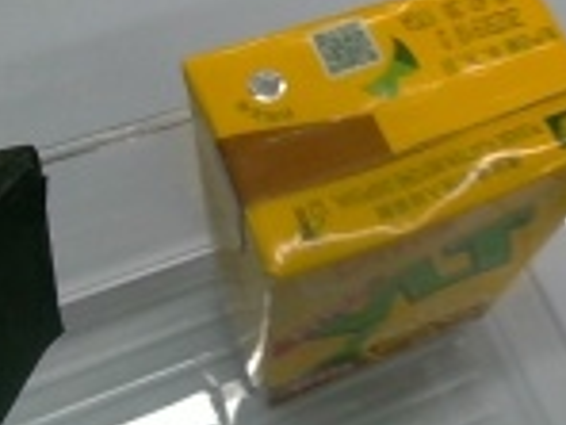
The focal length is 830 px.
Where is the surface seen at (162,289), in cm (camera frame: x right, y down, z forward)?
(-3.2, 2.0, 23.3)

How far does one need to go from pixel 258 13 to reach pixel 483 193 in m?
0.17

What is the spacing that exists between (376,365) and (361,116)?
11.9cm

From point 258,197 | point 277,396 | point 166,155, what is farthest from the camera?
point 166,155

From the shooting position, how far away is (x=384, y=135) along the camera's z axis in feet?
0.40

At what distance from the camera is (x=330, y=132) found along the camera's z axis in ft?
0.40

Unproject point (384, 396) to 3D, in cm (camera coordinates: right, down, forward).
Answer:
(2.8, 4.8, 22.6)

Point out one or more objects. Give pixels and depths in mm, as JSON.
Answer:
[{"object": "yellow drink carton", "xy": [403, 170], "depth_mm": 122}]

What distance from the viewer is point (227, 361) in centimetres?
22.7

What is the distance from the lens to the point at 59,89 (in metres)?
0.25

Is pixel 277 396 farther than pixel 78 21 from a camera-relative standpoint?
No

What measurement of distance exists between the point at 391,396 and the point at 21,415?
0.308 feet

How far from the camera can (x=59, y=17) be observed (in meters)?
0.27

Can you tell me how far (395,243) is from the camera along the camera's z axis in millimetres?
124

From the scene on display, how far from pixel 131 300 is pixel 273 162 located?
121 millimetres

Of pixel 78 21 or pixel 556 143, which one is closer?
pixel 556 143

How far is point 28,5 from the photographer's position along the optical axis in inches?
10.47

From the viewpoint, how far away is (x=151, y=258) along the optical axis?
0.24 meters
